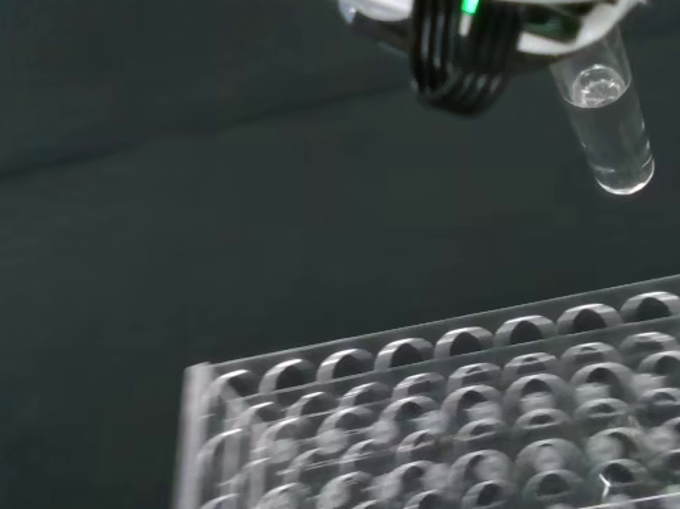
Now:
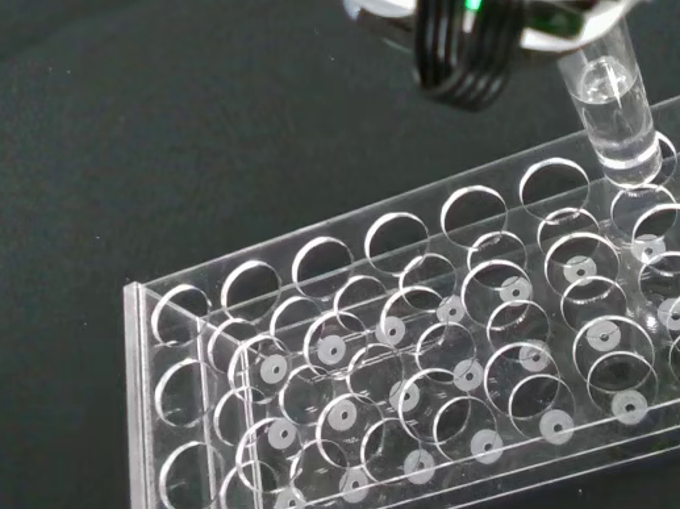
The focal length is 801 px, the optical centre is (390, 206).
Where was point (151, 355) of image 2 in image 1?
[208, 421]
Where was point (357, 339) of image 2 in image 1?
[356, 435]
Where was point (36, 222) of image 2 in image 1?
[98, 304]
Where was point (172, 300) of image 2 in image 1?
[228, 381]
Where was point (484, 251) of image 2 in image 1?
[464, 378]
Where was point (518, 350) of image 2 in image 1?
[478, 458]
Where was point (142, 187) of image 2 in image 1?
[192, 287]
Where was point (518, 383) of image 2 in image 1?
[474, 486]
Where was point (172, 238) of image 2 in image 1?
[212, 332]
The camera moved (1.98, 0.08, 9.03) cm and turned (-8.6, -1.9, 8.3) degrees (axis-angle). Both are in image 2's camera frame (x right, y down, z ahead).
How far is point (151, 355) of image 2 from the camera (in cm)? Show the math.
Same point in image 1: (208, 421)
Lens distortion: small
Corrected for the turn = (208, 421) rotated by (8.6, 1.9, -8.3) degrees = (264, 317)
Parallax in x = 264 - 151 = 113 px
Pixels from centre = 264 - 390 = -126 px
Depth = (focal length * move right - pixels from centre * move ahead) / parallax = (801 * 1.98 - (-126) * 9.03) / 113 = (1585.98 - (-1137.78)) / 113 = 2723.76 / 113 = 24.1 cm
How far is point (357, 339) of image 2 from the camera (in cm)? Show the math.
Same point in image 1: (356, 435)
Lens distortion: small
Corrected for the turn = (356, 435) rotated by (8.6, 1.9, -8.3) degrees = (407, 310)
Parallax in x = 407 - 357 = 50 px
Pixels from centre = 407 - 390 = 17 px
Depth = (focal length * move right - pixels from centre * move ahead) / parallax = (801 * 1.98 - 17 * 9.03) / 50 = (1585.98 - 153.51) / 50 = 1432.47 / 50 = 28.6 cm
